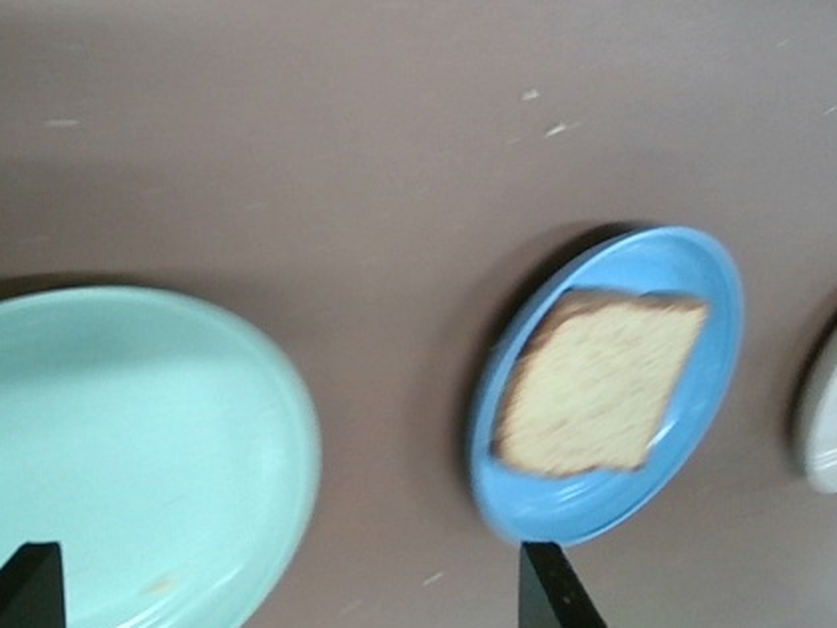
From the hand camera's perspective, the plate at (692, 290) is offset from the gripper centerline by 2.5 centimeters up.
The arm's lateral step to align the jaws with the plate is 20.5 centimeters to the right.
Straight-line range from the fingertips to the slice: 28.1 centimeters.
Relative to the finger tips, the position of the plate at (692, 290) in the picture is higher.
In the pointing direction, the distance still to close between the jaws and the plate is 27.0 centimeters.
